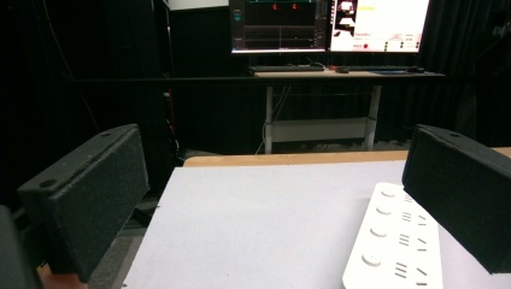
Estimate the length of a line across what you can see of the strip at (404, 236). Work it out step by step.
Physical span: about 7.7 cm
Edges: (357, 236), (438, 236)
Span in pixels = 438 - 357 = 81 px
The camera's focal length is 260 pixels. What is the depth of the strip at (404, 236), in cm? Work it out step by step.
Distance = focal length * physical span / span in pixels = 260 * 7.7 / 81 = 24.7 cm
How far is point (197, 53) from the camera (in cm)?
205.1
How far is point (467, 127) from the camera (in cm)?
163.5
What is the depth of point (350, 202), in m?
0.360
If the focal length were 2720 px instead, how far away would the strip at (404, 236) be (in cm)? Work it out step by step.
Distance = focal length * physical span / span in pixels = 2720 * 7.7 / 81 = 258.6 cm
